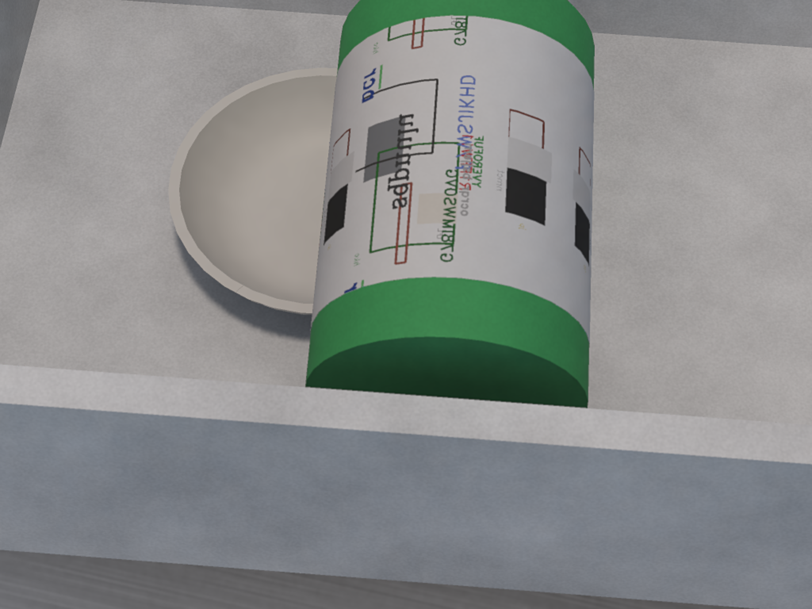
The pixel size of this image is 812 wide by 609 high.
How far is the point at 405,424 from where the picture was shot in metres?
0.381

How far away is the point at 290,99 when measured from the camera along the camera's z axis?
1.665 ft

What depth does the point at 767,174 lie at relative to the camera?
1.685 feet

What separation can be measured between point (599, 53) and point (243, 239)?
0.428 feet

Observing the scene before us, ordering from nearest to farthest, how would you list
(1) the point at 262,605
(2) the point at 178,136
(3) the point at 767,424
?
(3) the point at 767,424 → (1) the point at 262,605 → (2) the point at 178,136

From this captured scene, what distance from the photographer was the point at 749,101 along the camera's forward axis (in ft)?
1.737

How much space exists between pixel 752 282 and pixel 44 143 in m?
0.211

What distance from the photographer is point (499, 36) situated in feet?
1.386

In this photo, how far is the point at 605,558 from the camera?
0.422 metres

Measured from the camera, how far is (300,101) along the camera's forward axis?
0.508 metres

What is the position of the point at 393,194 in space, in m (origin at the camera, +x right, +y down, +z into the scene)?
(-0.003, -0.026, 0.405)

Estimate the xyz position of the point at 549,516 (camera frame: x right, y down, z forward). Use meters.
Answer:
(0.033, 0.050, 0.406)

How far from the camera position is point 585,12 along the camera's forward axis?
53.7 centimetres

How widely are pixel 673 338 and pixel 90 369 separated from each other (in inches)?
6.30

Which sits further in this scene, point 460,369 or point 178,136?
point 178,136

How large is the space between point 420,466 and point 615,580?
0.071m

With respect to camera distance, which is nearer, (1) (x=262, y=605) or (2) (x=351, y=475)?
(2) (x=351, y=475)

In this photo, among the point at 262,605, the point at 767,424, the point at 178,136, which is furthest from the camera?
the point at 178,136

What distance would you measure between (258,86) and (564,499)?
170 mm

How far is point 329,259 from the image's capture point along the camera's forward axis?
413 mm

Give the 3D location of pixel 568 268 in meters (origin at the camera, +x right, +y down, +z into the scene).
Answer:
(0.038, -0.008, 0.406)

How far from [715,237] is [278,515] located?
0.162 meters

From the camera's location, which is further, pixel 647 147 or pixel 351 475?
pixel 647 147
